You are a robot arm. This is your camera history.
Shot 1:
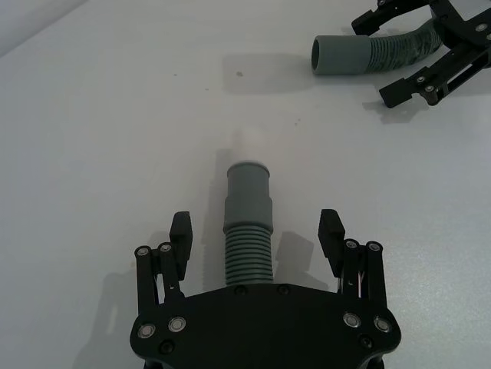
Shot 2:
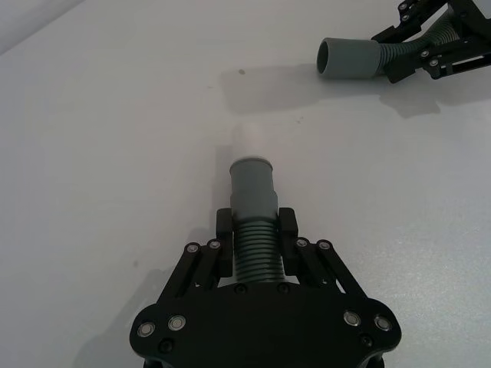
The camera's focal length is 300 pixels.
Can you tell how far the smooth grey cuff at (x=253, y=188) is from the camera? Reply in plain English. In this image, the depth of the smooth grey cuff at (x=253, y=188) is roughly 172 millimetres.
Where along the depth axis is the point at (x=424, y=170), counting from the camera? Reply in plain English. In this image, the depth of the point at (x=424, y=170) is roughly 230 millimetres.
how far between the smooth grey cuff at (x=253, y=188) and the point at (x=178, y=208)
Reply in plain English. The point at (x=178, y=208) lies at a distance from the smooth grey cuff at (x=253, y=188) of about 62 millimetres.
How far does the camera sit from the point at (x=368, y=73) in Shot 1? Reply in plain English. The point at (x=368, y=73) in Shot 1 has a depth from the camera of 265 millimetres.
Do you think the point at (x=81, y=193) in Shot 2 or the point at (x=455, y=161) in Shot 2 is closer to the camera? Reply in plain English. When the point at (x=81, y=193) in Shot 2 and the point at (x=455, y=161) in Shot 2 are compared by distance to the camera, the closer is the point at (x=81, y=193) in Shot 2.
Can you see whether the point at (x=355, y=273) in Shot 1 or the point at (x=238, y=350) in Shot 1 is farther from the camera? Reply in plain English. Between the point at (x=355, y=273) in Shot 1 and the point at (x=238, y=350) in Shot 1, the more distant from the lens is the point at (x=355, y=273) in Shot 1.
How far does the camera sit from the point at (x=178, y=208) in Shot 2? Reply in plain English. From where the picture was taken, the point at (x=178, y=208) in Shot 2 is about 204 millimetres away.
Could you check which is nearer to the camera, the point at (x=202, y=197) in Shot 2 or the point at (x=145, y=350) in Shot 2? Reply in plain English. Looking at the point at (x=202, y=197) in Shot 2 and the point at (x=145, y=350) in Shot 2, the camera sits closer to the point at (x=145, y=350) in Shot 2.
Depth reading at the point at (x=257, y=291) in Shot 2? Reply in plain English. The point at (x=257, y=291) in Shot 2 has a depth from the camera of 110 millimetres.
